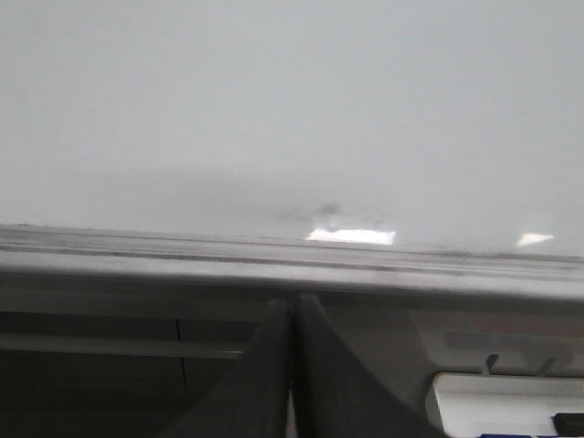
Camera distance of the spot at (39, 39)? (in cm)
19.6 cm
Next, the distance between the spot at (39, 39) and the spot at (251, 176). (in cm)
10.9 cm
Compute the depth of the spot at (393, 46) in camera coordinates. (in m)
0.207 m
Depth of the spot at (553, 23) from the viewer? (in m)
0.210 m
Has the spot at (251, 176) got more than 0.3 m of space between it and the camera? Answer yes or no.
no
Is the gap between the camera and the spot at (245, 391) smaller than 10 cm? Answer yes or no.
yes
